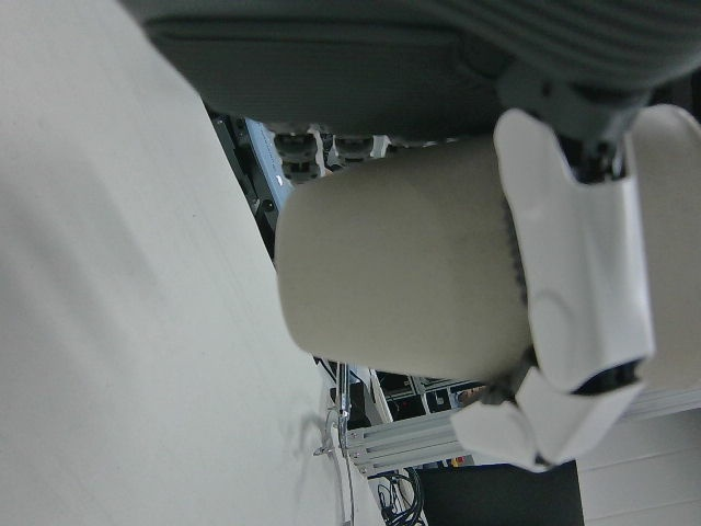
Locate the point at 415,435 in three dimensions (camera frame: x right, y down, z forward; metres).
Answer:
(0.085, 0.234, 0.678)

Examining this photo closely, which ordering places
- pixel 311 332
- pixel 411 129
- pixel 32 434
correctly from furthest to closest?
pixel 32 434, pixel 311 332, pixel 411 129

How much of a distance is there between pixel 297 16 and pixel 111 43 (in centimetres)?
37.3

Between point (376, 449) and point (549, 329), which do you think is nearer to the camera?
point (549, 329)

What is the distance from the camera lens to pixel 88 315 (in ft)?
0.910

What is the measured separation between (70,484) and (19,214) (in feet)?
0.435

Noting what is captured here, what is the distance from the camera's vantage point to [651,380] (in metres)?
0.101

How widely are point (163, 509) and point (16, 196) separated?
0.191 meters

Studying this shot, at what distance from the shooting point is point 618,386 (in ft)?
0.274

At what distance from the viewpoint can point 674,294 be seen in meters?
0.093

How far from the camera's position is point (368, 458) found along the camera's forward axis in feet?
2.289

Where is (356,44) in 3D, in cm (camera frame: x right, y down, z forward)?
(0.1, -3.2, 7.4)

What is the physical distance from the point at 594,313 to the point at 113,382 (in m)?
0.274

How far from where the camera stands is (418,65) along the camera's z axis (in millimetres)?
78

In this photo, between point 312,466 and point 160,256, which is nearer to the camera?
point 160,256

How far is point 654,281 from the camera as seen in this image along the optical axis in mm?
93

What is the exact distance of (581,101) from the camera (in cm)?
6.7

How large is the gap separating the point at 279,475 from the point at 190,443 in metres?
0.153

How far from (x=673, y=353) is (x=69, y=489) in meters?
0.253

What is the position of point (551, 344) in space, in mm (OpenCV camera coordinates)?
(32, 14, 82)

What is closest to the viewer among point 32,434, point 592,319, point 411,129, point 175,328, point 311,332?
point 592,319

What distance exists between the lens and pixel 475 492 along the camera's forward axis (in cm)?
106.7

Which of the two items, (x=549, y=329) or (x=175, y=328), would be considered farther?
(x=175, y=328)
